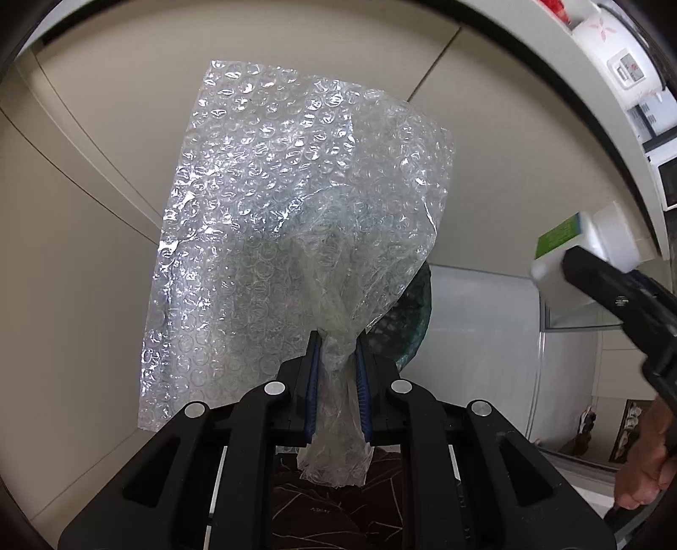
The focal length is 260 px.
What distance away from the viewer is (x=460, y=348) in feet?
2.471

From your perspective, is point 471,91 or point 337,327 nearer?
point 337,327

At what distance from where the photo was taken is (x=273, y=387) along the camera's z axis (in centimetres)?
7.4

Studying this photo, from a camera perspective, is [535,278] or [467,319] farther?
[467,319]

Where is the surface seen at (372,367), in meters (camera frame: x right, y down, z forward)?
(0.013, 0.031, 0.087)

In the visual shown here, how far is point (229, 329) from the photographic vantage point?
4.98 inches

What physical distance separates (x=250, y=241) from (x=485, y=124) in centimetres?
23.9

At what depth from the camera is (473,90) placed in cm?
15.4

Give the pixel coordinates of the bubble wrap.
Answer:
[295, 220]

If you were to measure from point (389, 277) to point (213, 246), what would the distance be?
9.2 cm

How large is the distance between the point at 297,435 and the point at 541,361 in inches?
48.37

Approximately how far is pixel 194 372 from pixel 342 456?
0.089m

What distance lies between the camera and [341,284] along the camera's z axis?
0.398ft

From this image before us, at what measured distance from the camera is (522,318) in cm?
82.2

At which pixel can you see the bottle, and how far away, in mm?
[554, 273], 77 mm

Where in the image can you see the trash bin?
(417, 313)

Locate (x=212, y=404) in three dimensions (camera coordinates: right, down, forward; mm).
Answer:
(-66, 67, 117)

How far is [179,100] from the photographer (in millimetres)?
175

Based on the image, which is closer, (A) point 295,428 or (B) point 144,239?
(A) point 295,428

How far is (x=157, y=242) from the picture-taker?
1.999ft
